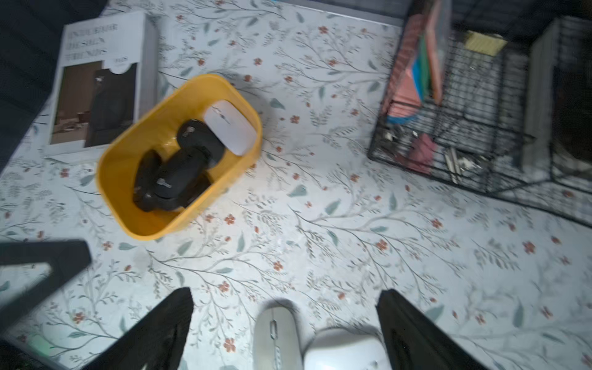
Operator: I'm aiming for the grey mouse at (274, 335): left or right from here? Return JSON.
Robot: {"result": "left"}
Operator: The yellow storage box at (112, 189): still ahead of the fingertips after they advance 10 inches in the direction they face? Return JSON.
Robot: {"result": false}
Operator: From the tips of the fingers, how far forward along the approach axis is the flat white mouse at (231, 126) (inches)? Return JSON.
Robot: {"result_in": 11.8}
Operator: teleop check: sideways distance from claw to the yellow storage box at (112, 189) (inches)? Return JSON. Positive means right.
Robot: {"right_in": -10.8}
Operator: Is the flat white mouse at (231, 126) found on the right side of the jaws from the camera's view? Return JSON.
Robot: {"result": false}
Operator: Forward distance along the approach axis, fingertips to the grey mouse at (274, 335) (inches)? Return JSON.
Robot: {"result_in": 4.1}
